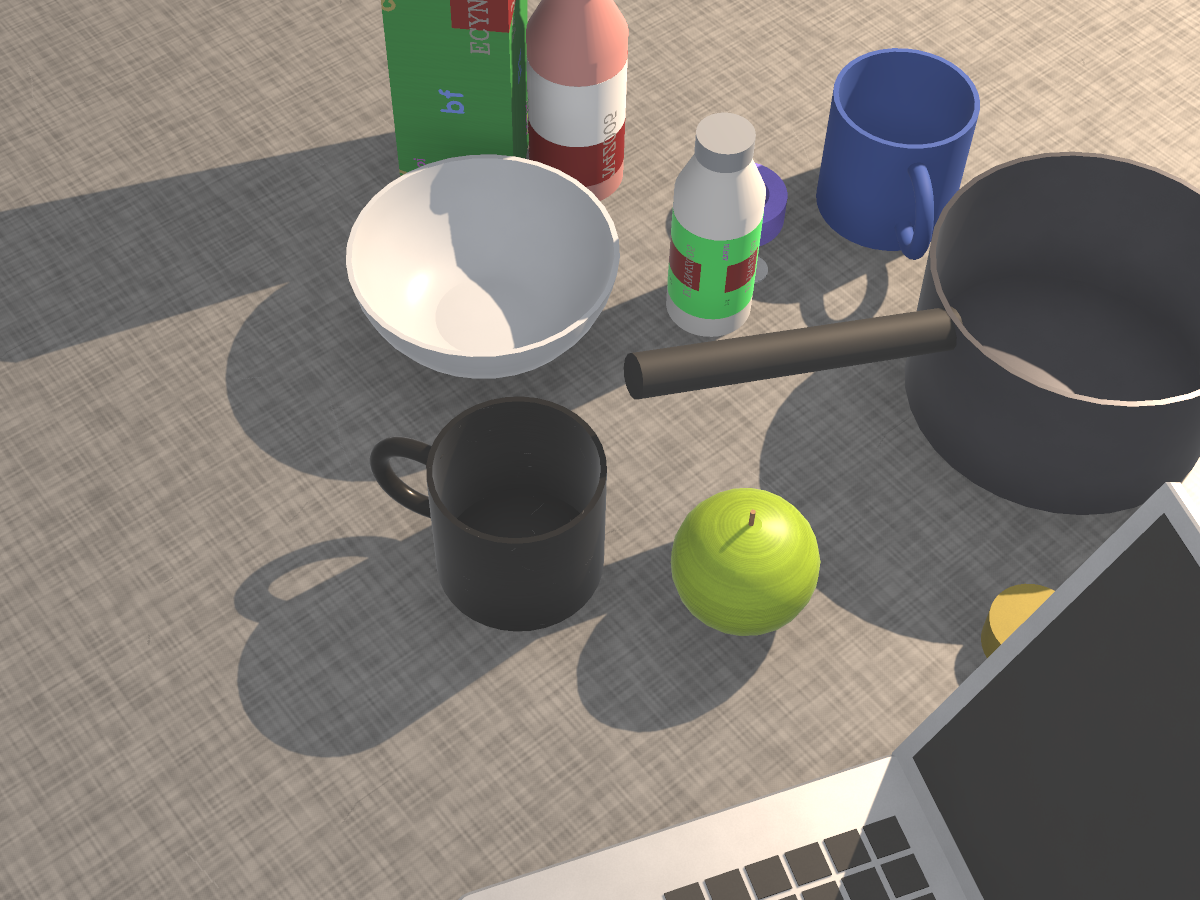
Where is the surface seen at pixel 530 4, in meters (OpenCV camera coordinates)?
(-0.045, -0.290, 1.108)

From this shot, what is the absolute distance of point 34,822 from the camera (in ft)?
2.525

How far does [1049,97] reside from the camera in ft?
3.490

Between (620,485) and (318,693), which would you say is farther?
(620,485)

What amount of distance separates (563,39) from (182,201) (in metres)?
0.253

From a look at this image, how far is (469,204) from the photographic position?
960 millimetres

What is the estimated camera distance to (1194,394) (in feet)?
2.640

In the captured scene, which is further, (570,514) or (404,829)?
(570,514)

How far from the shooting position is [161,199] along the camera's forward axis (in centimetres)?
100.0

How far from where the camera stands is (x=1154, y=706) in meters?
0.661

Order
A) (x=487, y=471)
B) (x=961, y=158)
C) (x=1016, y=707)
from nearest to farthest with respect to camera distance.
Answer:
(x=1016, y=707) < (x=487, y=471) < (x=961, y=158)

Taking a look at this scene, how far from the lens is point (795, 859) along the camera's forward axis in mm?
751

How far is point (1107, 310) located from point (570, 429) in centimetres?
33.5

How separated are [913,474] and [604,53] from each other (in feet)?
0.916

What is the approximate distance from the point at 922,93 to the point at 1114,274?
0.497ft

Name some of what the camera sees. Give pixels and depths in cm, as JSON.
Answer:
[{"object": "bottle", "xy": [716, 229], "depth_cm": 87.5}, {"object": "pot", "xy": [1045, 304], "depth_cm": 95.7}]

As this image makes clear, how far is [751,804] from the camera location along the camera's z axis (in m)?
0.767

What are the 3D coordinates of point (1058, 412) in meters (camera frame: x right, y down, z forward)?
(0.219, -0.018, 0.814)
